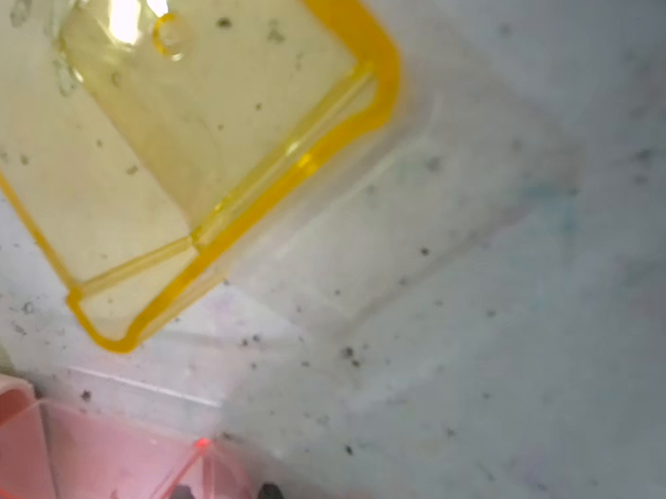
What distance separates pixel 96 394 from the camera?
9.9 cm

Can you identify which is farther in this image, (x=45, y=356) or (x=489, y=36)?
(x=45, y=356)

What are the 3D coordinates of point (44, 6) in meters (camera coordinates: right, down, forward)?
(-0.056, -0.045, 0.077)

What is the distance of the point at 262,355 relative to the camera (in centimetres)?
8.9

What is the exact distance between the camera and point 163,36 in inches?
2.97

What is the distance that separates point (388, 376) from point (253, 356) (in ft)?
0.08

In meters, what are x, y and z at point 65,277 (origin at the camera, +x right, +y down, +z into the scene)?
(-0.062, 0.006, 0.092)

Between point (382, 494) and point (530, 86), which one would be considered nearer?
point (530, 86)

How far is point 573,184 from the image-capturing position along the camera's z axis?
0.07 meters

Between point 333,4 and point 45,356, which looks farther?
point 45,356

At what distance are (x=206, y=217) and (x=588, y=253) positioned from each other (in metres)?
0.06

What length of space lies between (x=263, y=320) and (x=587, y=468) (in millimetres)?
57

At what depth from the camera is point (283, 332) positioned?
3.41 inches

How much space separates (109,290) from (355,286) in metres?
0.05

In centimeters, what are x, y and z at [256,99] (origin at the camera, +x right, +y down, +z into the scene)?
(-1.3, -2.4, 7.6)

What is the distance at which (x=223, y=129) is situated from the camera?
7.8cm

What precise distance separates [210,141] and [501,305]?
0.178 ft

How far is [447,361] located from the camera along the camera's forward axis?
8.3 cm

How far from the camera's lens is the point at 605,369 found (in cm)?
7.9

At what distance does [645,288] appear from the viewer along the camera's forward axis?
75 mm
